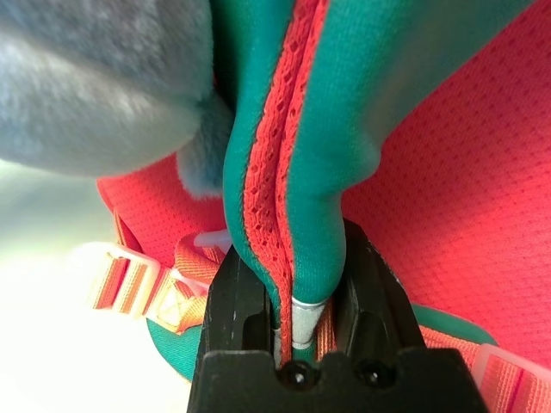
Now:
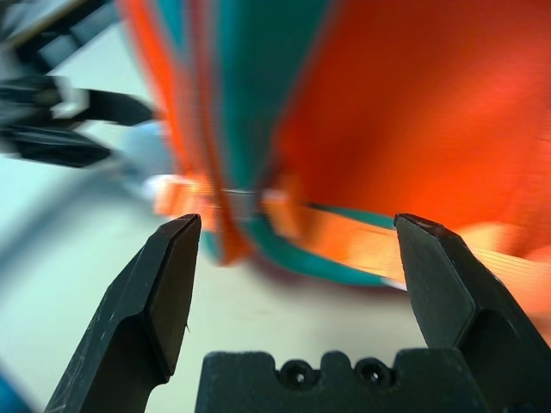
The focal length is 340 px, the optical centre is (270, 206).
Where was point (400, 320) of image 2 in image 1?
out of view
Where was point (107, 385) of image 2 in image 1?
on the gripper
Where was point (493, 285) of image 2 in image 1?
on the gripper
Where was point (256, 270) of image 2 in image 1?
hidden
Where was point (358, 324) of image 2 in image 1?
out of view
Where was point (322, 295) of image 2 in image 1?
hidden
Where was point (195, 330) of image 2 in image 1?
out of view
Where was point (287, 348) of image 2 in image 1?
out of view
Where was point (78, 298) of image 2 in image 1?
out of view
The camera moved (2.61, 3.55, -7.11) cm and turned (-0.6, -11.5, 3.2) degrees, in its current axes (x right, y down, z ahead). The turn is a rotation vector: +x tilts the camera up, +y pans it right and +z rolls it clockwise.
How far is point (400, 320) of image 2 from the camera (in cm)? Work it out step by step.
In image 1: out of view, so can't triangulate
Depth ≈ 21.6 cm
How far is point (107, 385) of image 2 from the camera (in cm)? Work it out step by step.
In image 1: it moves with the camera, so can't triangulate
Depth ≈ 6.9 cm
